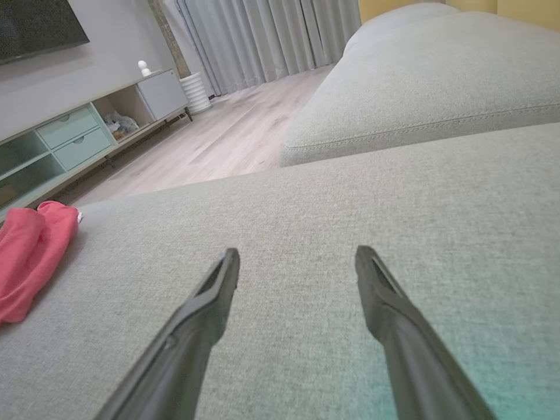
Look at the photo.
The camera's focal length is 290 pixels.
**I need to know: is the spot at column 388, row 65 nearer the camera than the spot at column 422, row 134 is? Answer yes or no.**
no

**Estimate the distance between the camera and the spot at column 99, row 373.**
The range from the camera to the spot at column 99, row 373 is 14.9 centimetres.

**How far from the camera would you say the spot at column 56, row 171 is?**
Along the camera's viewing axis, the spot at column 56, row 171 is 188.4 centimetres out.

